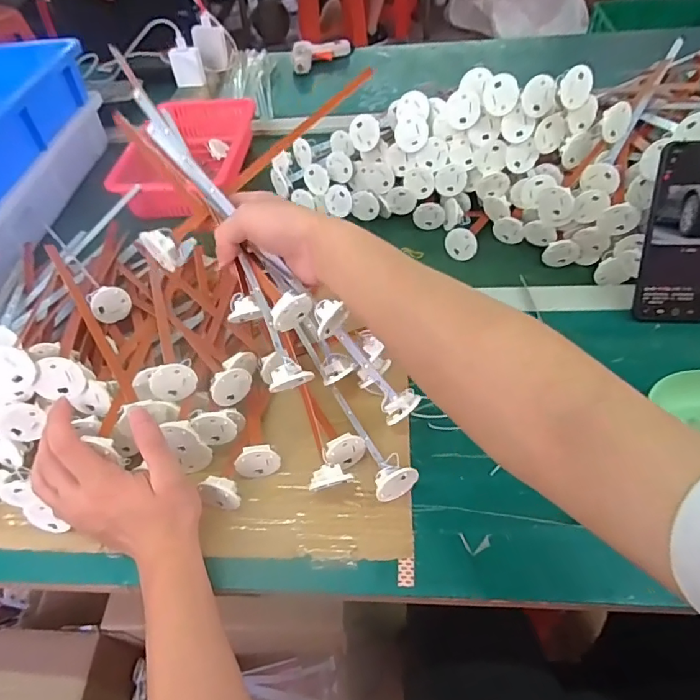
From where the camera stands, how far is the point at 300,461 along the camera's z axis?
0.45 m

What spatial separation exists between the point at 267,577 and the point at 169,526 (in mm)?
88

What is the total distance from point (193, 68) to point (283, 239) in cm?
64.5

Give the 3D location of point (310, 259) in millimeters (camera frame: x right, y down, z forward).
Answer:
(-33, -70, 404)

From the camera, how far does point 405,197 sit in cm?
64.9

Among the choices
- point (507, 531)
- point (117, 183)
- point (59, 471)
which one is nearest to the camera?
point (59, 471)

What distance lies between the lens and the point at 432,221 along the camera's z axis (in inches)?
25.40

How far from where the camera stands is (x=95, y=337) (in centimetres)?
45.9

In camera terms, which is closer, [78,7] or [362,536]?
[362,536]

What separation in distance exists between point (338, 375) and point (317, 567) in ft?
0.56

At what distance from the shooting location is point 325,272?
401 millimetres

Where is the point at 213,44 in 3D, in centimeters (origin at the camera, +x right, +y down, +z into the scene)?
(-23.8, -52.1, 90.1)

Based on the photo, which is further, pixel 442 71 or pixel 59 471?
pixel 442 71

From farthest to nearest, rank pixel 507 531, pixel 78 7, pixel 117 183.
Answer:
pixel 78 7 > pixel 117 183 > pixel 507 531

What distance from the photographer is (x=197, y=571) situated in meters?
0.35

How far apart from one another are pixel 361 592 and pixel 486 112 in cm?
52.0

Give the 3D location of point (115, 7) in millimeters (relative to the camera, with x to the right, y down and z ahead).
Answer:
(-719, -1029, 1593)

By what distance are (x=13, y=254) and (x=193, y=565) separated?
19.73 inches

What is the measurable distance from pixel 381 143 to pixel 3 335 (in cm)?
46.7

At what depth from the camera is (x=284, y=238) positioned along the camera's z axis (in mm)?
397

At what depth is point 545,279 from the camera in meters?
0.61

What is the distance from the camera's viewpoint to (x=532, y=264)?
617 millimetres

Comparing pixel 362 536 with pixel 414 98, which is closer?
pixel 362 536
